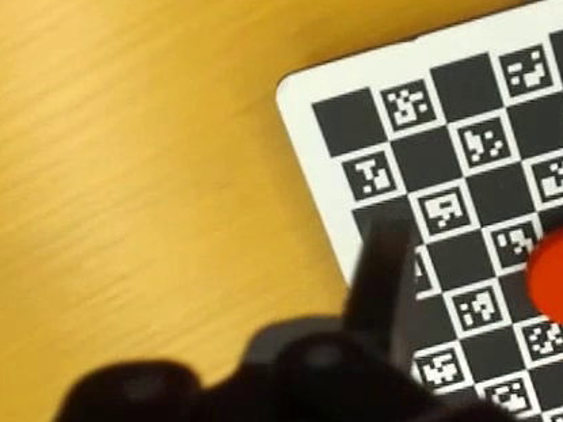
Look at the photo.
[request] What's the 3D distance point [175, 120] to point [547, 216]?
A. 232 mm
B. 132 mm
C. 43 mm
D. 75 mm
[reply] B
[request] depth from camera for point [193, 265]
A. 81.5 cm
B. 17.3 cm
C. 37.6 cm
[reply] C
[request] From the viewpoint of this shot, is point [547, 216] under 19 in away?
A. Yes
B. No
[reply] A
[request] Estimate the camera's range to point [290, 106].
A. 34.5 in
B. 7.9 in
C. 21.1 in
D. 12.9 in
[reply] D
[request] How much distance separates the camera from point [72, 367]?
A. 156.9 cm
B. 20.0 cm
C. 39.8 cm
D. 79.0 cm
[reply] C
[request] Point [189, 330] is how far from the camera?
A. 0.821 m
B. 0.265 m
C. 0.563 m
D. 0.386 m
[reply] D
